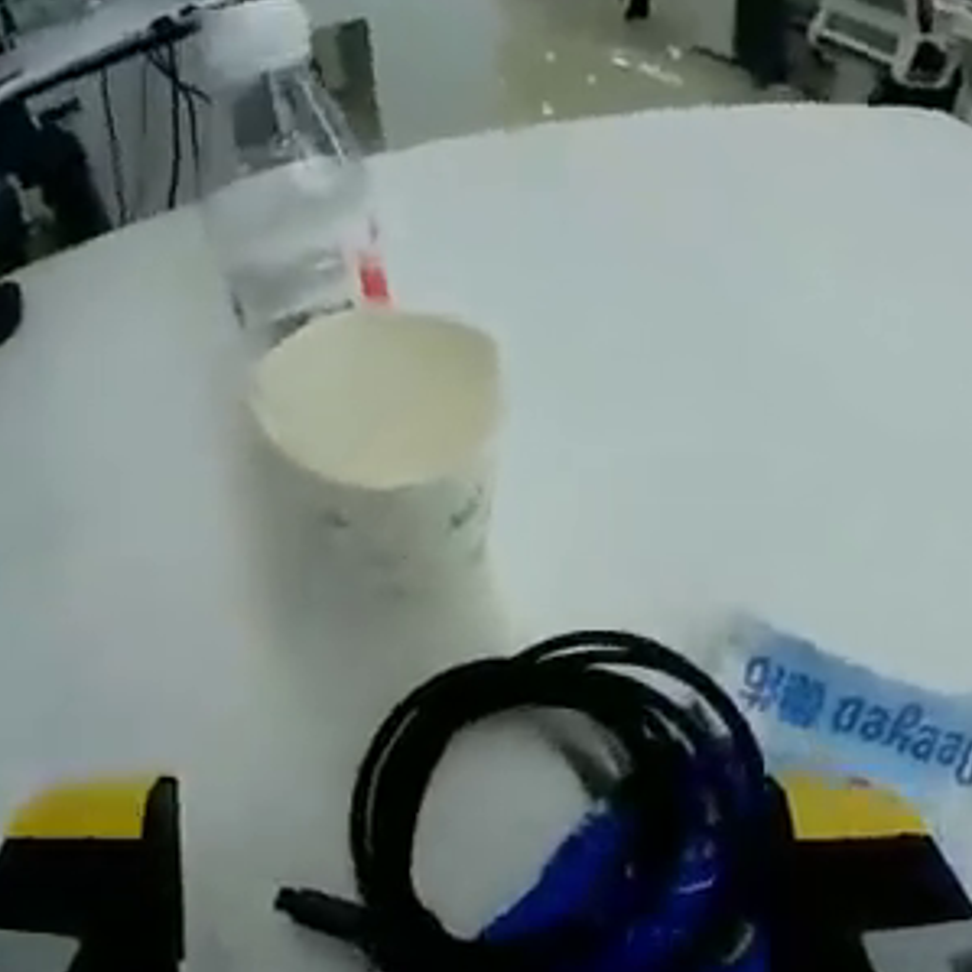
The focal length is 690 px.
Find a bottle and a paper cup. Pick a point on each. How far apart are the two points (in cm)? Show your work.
Bottle: pixel (290, 229), depth ≈ 19.3 cm
Paper cup: pixel (375, 404), depth ≈ 18.0 cm
Offset in the image plane ≈ 6.4 cm
Depth offset = 19.3 - 18.0 = 1.3 cm
Distance = √(offset in the image plane² + depth offset²) = √(6.4² + 1.3²) = 6.5 cm
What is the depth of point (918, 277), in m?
0.363
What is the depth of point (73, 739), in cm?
20.1
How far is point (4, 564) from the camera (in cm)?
25.1
